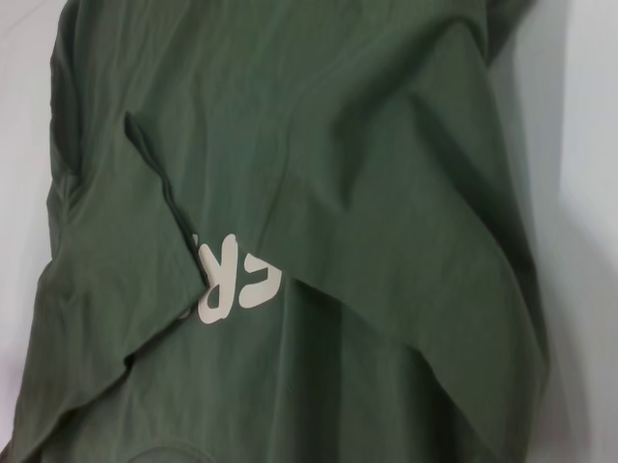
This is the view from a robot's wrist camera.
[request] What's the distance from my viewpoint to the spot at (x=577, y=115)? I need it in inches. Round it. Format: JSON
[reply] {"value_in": 9}
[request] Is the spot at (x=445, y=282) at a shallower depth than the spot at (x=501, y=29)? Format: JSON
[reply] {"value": true}
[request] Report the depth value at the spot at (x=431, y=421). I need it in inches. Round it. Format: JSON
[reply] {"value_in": 9}
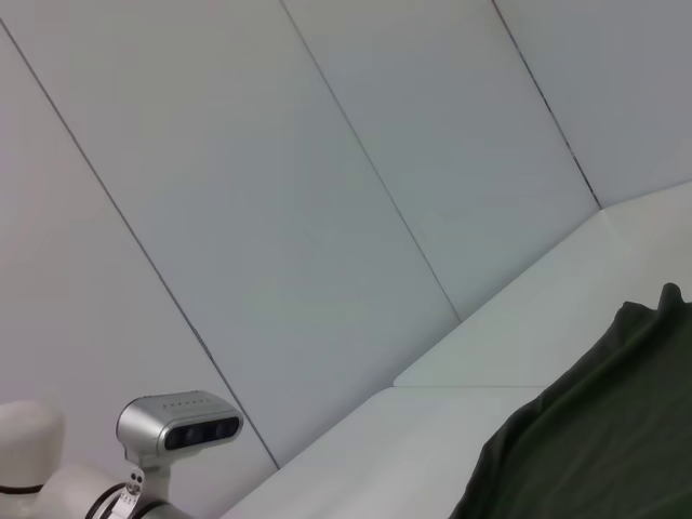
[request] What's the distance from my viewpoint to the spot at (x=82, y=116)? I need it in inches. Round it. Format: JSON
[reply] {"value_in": 35}
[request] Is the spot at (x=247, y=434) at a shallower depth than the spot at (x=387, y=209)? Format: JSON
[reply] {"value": true}
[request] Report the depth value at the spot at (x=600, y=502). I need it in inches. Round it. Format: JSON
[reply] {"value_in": 18}
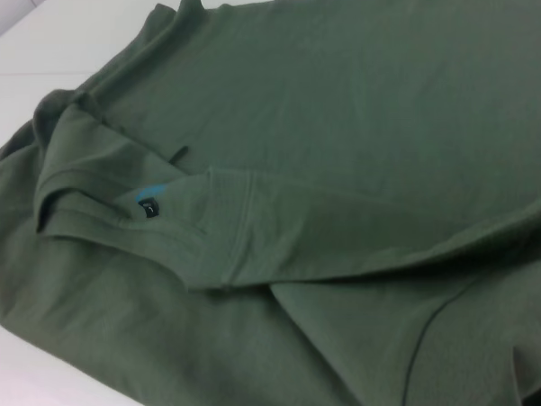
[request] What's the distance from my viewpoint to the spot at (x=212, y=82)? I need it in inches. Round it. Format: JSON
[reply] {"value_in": 20}
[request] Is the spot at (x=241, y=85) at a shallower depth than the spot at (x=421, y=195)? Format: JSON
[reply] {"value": false}
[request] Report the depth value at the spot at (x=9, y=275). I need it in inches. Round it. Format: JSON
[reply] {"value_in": 15}
